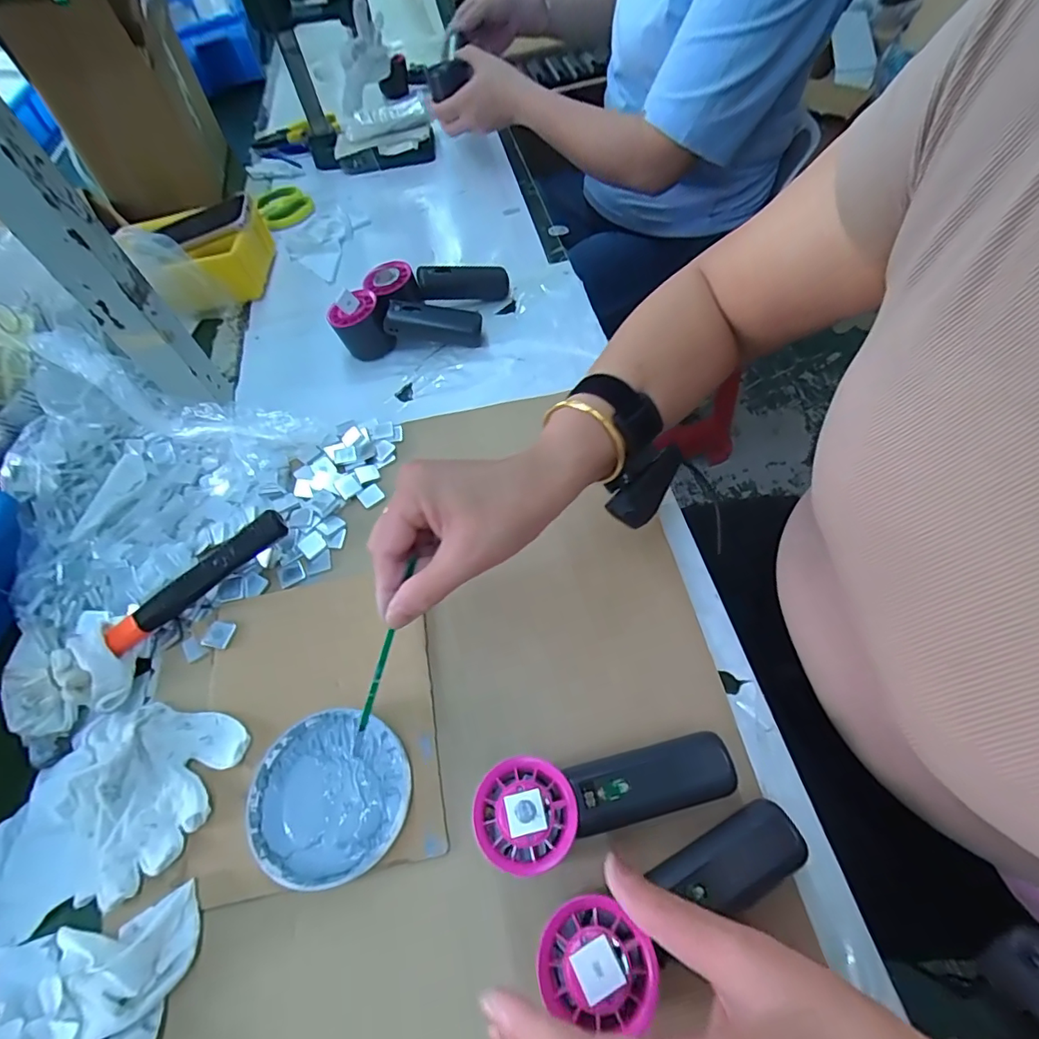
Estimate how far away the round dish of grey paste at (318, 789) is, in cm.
33.4
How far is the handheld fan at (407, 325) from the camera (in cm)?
55.5
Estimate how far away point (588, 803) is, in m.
0.282
